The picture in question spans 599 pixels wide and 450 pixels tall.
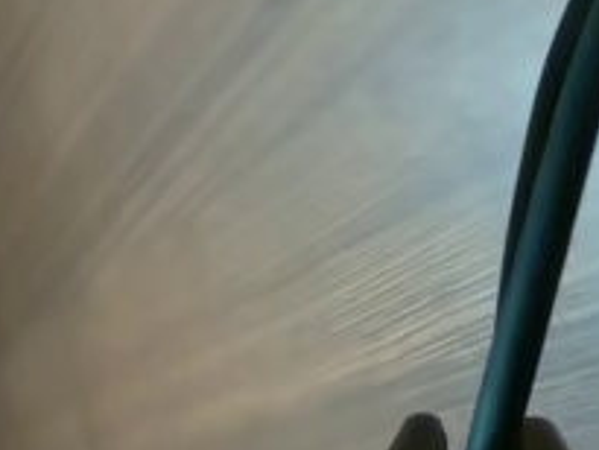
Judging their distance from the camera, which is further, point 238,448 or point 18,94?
point 18,94

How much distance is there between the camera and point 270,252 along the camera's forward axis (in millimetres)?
417

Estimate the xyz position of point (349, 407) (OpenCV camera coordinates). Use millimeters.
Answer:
(21, 71, 385)

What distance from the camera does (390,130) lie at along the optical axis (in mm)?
336

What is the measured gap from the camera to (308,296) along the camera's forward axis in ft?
1.304

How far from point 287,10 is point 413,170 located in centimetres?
9.4

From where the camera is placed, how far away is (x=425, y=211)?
32.7 cm

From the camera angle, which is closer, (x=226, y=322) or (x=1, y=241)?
(x=226, y=322)

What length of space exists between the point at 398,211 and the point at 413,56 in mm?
56

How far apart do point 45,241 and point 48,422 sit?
13.0 cm

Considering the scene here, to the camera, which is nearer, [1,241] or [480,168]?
[480,168]

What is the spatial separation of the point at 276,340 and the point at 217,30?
0.138 metres

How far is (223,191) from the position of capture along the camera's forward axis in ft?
1.455

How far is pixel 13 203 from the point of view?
0.692m

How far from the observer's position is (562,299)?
280 millimetres

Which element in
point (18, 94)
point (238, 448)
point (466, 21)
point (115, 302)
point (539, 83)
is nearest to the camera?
point (539, 83)

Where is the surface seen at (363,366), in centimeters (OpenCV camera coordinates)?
(2.6, 5.4, 37.3)

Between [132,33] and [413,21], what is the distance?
0.222 m

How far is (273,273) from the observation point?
41.9 cm

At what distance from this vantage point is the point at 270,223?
0.413m

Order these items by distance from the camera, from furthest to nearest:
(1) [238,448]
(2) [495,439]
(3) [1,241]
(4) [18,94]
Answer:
(3) [1,241] > (4) [18,94] > (1) [238,448] > (2) [495,439]

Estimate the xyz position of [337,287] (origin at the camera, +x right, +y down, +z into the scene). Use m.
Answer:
(0.016, 0.024, 0.380)
